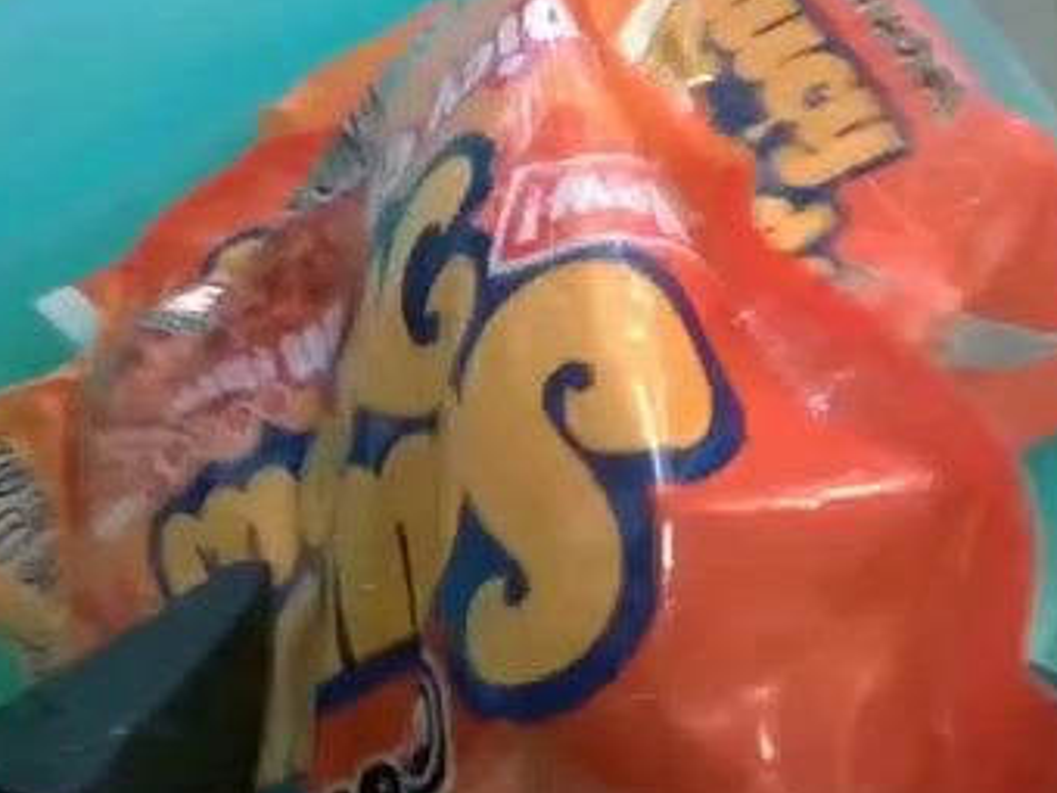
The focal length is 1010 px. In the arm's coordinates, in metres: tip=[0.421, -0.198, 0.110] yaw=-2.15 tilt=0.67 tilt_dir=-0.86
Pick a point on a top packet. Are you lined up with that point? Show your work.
Top packet: at (645, 480)
Spot straight below the gripper: (549, 621)
Error right in the picture ≈ -0.006 m, ignoring height (the point only appears right of the landing spot because of the viewpoint)
Error up in the picture ≈ 0.006 m
Picture right, in the arm's axes = (cos(yaw), sin(yaw)) = (cos(-2.15), sin(-2.15)) = (-0.547, -0.837)
Picture up, in the arm's axes = (-sin(yaw), cos(yaw)) = (0.837, -0.547)
Move = error right × picture right + error up × picture up = -0.006 × (-0.547, -0.837) + 0.006 × (0.837, -0.547) = (0.008, 0.002) m
Goal = tip + move = (0.421, -0.198) + (0.008, 0.002) = (0.429, -0.196) m
Distance to move = √(0.008² + 0.002²) = 0.008 m
Lined up (within 0.02 m)? 0.008 < 0.02, so yes
